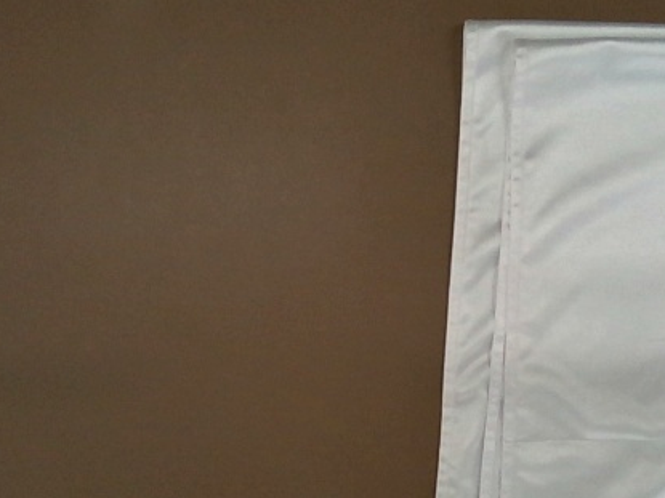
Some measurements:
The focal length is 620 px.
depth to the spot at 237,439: 58.3 centimeters
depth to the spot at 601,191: 52.8 centimeters
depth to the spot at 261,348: 57.8 centimeters
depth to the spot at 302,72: 56.5 centimeters
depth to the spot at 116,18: 58.6 centimeters
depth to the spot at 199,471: 58.9 centimeters
